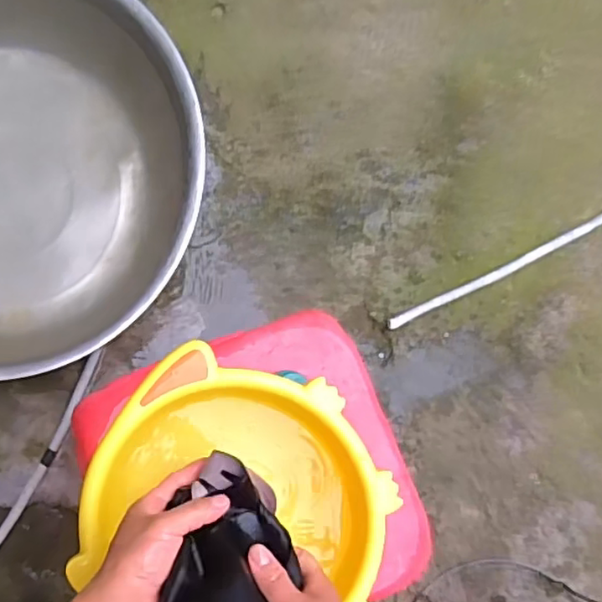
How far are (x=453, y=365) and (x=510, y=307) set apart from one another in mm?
144

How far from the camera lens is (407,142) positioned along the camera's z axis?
1.25 metres

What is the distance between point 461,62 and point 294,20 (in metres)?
0.32

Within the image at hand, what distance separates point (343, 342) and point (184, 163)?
0.51 metres

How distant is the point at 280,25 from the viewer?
125.5 cm

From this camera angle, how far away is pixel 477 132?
1.30m

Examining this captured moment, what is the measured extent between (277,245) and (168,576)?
2.755ft

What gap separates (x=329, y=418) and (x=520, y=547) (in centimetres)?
78.8

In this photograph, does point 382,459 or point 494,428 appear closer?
point 382,459

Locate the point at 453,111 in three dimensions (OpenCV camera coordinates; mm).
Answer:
(251, -320, 1300)

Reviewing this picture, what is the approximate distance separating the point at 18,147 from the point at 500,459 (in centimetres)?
100.9

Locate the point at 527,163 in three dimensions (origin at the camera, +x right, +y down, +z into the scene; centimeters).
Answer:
(38.3, -22.2, 130.1)

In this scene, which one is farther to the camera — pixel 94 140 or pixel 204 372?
pixel 94 140

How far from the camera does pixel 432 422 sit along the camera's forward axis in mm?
1163

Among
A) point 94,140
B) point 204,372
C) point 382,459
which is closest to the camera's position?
point 204,372

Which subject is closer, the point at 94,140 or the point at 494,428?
the point at 94,140

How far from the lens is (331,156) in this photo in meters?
1.22

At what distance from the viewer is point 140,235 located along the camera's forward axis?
108.5 centimetres

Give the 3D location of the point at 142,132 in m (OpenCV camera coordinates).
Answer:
(-0.274, -0.269, 1.067)

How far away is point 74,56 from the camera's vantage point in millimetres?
1055

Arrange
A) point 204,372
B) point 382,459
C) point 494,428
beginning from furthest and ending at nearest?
point 494,428 → point 382,459 → point 204,372

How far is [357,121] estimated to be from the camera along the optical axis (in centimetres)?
123.9

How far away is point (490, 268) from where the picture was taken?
1.24m
